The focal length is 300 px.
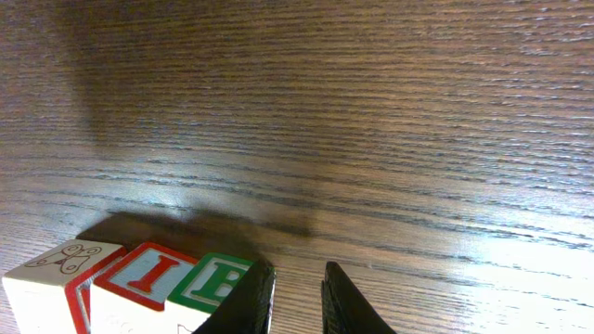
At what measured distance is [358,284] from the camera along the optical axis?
113 mm

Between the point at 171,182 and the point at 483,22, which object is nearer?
the point at 483,22

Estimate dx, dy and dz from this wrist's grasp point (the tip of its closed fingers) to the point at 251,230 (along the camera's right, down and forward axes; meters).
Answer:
(-0.016, -0.010, 0.023)

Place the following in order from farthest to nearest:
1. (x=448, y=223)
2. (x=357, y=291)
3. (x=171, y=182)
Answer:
(x=171, y=182)
(x=448, y=223)
(x=357, y=291)

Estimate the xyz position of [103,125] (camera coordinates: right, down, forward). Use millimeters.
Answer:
(-78, -16, 121)

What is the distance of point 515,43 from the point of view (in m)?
0.081

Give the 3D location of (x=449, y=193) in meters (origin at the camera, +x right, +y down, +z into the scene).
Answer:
(0.050, 0.009, 0.096)

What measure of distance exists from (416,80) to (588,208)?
63mm

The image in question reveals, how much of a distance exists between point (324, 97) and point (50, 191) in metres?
0.134

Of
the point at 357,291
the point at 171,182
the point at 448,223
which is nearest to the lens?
the point at 357,291

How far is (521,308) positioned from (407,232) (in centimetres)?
4.5

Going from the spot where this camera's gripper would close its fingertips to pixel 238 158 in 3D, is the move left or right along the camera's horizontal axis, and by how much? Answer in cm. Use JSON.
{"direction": "left", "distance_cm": 2.0}

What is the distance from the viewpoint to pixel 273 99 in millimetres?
102

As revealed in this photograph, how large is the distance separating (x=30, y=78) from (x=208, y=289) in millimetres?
114

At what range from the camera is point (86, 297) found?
11.4 centimetres

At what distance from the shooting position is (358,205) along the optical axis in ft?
0.342

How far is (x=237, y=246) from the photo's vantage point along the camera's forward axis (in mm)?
121

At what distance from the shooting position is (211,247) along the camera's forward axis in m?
0.125

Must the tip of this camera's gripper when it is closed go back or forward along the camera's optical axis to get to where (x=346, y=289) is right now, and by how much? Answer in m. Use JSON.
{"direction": "back", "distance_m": 0.023}

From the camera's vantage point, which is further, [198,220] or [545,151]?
[198,220]

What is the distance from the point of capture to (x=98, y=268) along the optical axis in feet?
0.396

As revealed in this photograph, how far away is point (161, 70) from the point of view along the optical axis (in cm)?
10.8

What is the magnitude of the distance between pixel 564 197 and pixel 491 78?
0.042 m

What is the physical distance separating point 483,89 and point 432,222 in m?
0.044

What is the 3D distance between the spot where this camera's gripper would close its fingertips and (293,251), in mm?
21

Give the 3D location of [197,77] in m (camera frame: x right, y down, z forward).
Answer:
(-0.034, -0.031, 0.106)
